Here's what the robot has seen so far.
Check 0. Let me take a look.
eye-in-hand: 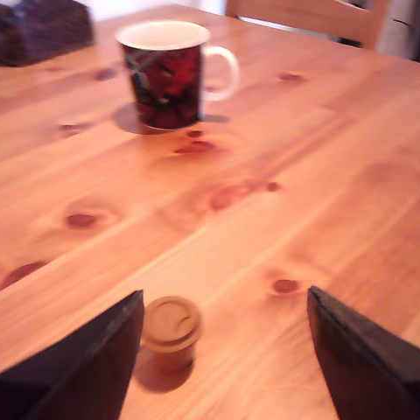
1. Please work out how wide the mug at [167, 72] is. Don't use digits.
Four inches.
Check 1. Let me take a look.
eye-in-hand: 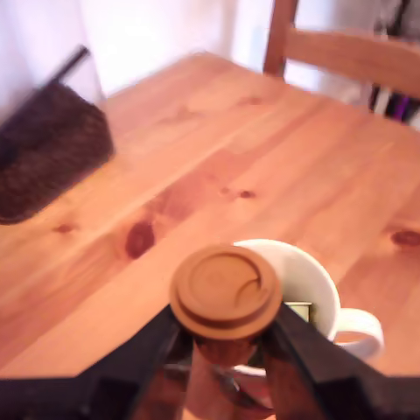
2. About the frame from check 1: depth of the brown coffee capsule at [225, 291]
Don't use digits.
Four inches.
